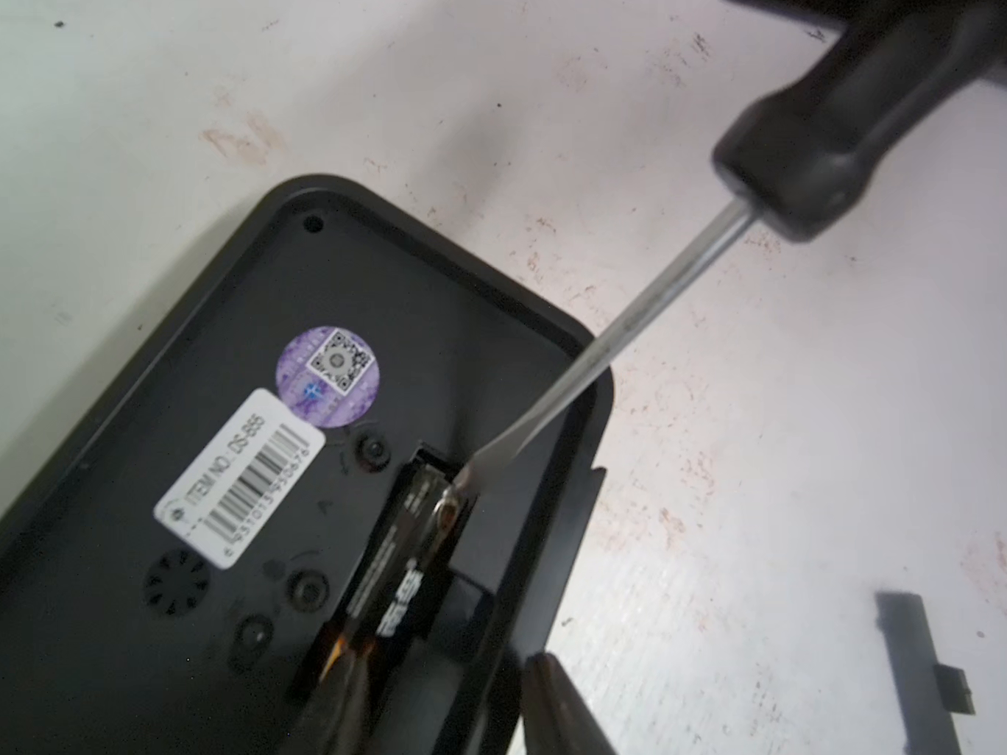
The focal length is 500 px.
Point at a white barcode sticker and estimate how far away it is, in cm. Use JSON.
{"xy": [238, 480], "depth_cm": 10.4}
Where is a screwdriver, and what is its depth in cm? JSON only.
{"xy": [798, 155], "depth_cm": 6.9}
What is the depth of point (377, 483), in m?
0.11
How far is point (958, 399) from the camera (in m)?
0.21
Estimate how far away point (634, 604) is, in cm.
15.2
